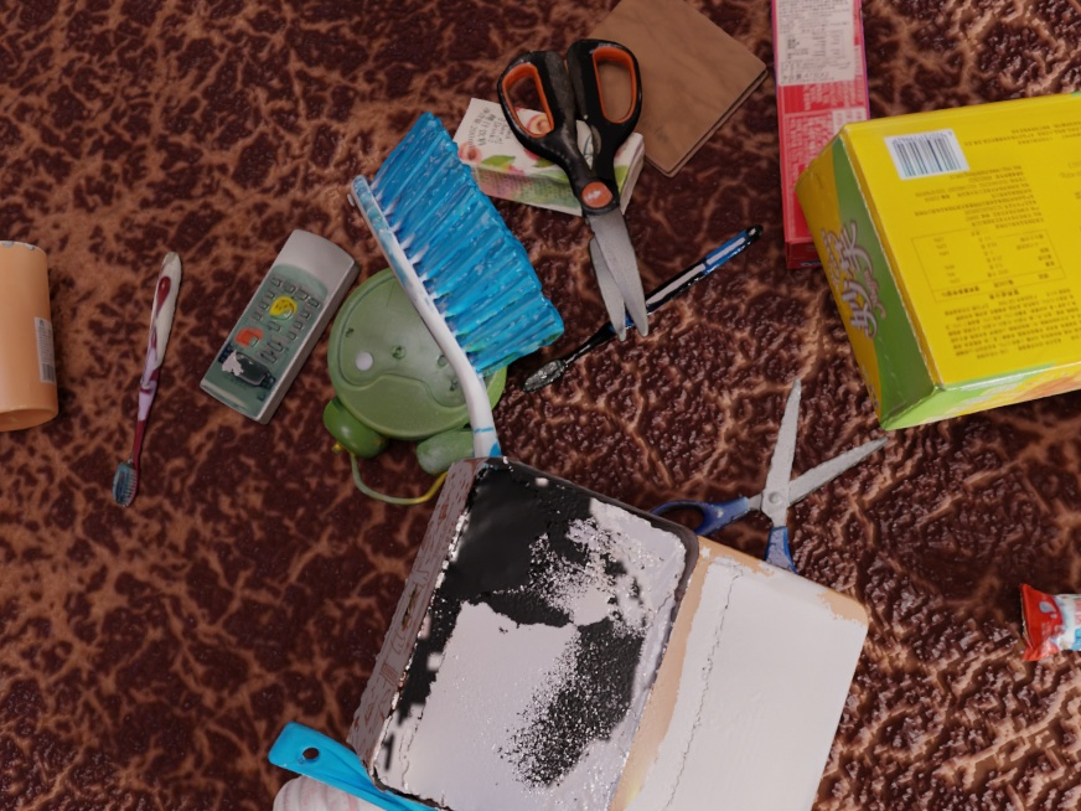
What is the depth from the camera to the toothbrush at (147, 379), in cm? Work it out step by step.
Opposite edges: (176, 252), (119, 506)
True size across the view ≈ 18.5 cm
Apparent size = √((176 − 119)² + (506 − 252)²) = 260 px
Focal length ≈ 1140 px
Distance = focal length × true size / apparent size = 1140 × 18.5 / 260 = 81.1 cm
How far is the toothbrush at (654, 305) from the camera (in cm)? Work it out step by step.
Opposite edges: (523, 391), (762, 229)
True size across the view ≈ 18.8 cm
Apparent size = √((762 − 523)² + (391 − 229)²) = 289 px
Distance = focal length × true size / apparent size = 1140 × 18.8 / 289 = 74.2 cm
